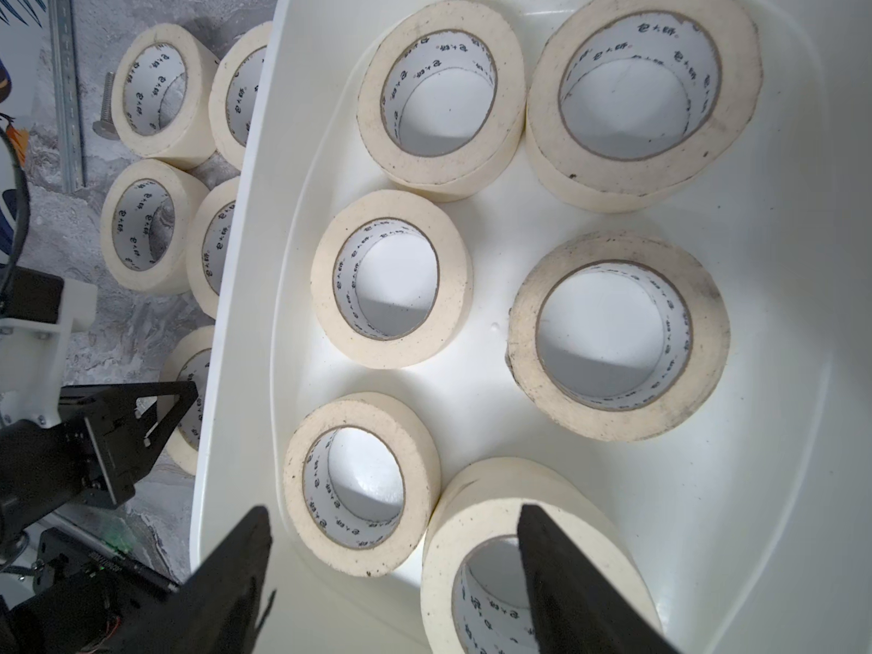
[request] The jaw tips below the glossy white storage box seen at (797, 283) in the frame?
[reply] Yes.
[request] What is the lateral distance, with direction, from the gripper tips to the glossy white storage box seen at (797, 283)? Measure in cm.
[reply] Estimate: 21.9 centimeters right.
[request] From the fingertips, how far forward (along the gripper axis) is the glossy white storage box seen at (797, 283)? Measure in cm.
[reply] About 12.8 centimeters.
